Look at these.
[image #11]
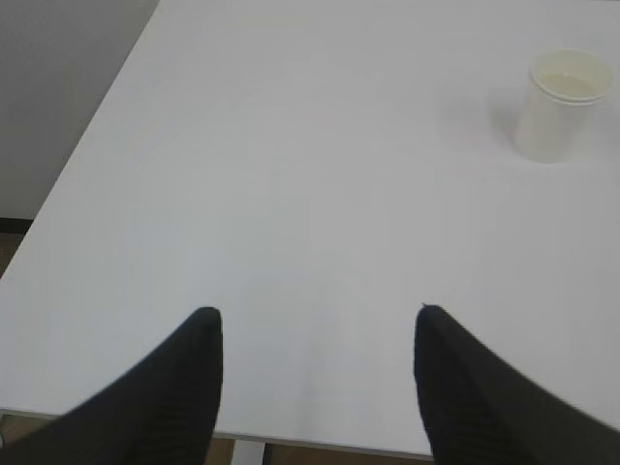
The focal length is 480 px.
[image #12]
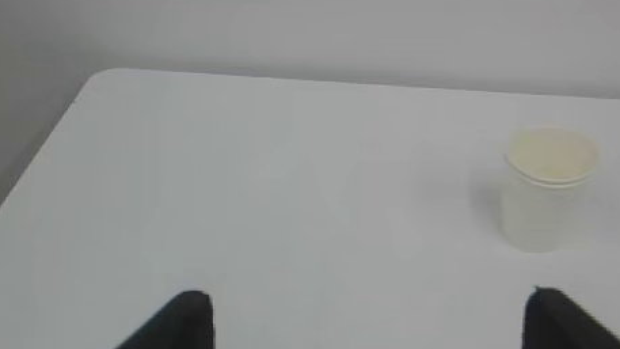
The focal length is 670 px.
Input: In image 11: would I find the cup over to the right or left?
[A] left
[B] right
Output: B
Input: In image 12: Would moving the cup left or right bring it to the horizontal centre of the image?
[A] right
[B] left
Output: B
